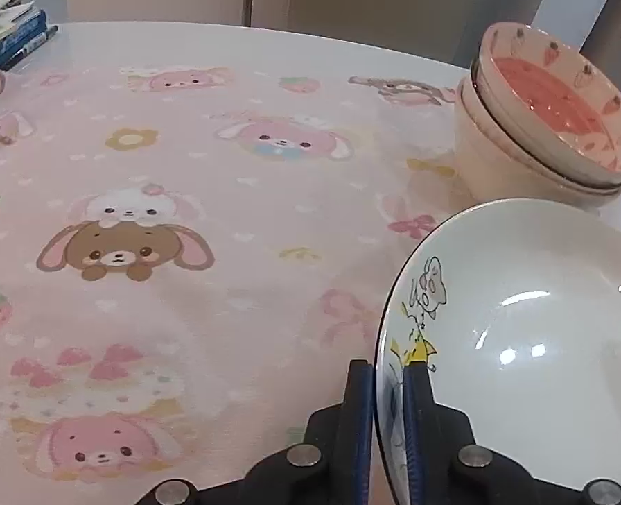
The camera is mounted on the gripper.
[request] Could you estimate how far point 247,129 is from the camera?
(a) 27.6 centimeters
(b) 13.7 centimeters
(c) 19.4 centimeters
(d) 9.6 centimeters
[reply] a
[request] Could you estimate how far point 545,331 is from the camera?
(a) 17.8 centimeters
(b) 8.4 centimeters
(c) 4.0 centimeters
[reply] a
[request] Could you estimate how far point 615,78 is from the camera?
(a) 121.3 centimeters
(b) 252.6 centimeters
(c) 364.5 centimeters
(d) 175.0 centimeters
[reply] a
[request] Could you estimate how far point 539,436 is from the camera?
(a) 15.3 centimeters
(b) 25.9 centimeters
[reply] a
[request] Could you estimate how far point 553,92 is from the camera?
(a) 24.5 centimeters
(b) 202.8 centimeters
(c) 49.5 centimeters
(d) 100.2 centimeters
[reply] a
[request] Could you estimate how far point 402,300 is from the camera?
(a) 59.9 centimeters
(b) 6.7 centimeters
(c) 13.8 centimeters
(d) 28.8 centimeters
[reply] c
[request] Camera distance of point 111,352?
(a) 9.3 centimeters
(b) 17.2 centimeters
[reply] b
